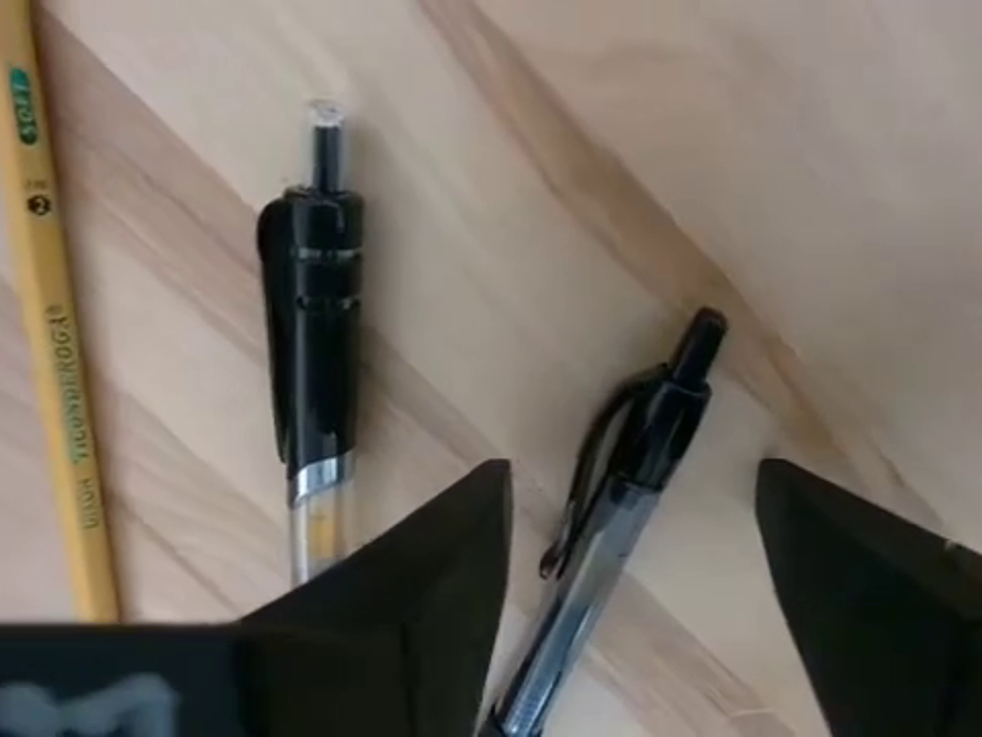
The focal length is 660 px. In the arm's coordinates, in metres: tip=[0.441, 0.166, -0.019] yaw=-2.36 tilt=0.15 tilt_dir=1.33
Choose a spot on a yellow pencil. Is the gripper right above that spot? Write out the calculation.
Yellow pencil: at (48, 308)
Where the gripper would land: (634, 483)
Gap right in the image ≈ -0.073 m
Gap up in the image ≈ 0.036 m
Image right, in the arm's axes = (cos(yaw), sin(yaw)) = (cos(-2.36), sin(-2.36)) = (-0.710, -0.704)
Image up, in the arm's axes = (-sin(yaw), cos(yaw)) = (0.704, -0.710)
Move = gap right × image right + gap up × image up = -0.073 × (-0.710, -0.704) + 0.036 × (0.704, -0.710) = (0.077, 0.026) m
Target = tip + move = (0.441, 0.166) + (0.077, 0.026) = (0.518, 0.192) m
Length of the move = √(0.077² + 0.026²) = 0.081 m
Lined up (within 0.02 m)? 0.081 ≥ 0.02, so no
